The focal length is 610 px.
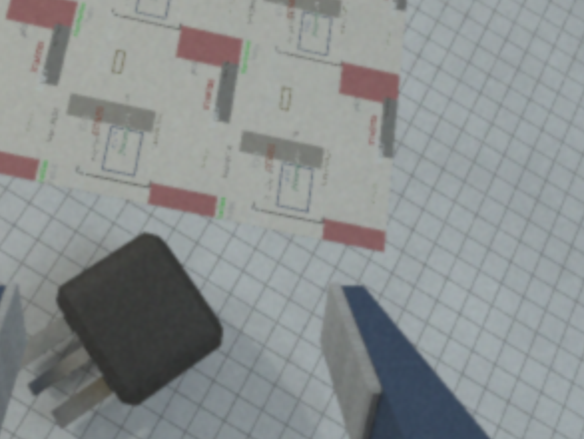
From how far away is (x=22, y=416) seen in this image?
17.5 centimetres

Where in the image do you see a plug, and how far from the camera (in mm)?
(126, 328), 160 mm

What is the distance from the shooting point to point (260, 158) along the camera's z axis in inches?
8.73

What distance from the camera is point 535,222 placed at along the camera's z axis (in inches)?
9.86

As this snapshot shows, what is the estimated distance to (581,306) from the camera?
0.247 metres

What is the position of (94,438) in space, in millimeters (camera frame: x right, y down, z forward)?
(-62, 68, 181)

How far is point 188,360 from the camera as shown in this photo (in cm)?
16.6

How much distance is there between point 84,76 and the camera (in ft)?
0.683

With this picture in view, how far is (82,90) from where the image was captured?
207 millimetres

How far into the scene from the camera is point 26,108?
199 mm
